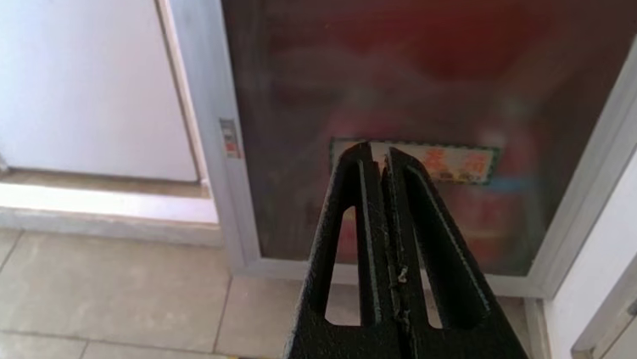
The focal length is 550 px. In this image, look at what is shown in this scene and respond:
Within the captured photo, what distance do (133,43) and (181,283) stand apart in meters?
0.607

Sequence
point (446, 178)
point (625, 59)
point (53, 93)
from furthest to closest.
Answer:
point (53, 93) → point (446, 178) → point (625, 59)

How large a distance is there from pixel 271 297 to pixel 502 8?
895mm

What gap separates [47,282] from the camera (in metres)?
1.395

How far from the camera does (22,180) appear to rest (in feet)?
4.548

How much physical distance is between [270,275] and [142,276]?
15.35 inches

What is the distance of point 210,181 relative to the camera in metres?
1.009

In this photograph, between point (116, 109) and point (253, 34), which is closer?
point (253, 34)

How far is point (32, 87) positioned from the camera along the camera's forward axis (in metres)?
1.187

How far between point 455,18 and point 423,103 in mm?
148

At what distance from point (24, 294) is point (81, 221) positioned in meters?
0.219

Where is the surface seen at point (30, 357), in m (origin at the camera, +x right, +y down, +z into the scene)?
(-0.646, 0.401, 1.259)

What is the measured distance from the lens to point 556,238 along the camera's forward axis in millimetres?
1014

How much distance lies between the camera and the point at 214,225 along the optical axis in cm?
141.0

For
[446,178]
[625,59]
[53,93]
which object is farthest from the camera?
[53,93]

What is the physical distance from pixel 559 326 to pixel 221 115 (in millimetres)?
787

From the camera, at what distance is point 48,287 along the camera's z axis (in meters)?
1.383

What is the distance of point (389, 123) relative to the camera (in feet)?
2.843

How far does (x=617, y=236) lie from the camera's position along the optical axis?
0.886 metres

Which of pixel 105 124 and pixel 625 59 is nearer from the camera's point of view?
pixel 625 59

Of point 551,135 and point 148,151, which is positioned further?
point 148,151

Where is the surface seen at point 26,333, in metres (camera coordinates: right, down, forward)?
(-0.676, 0.359, 1.300)

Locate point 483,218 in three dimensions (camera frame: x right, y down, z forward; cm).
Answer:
(30.4, 7.1, 100.7)
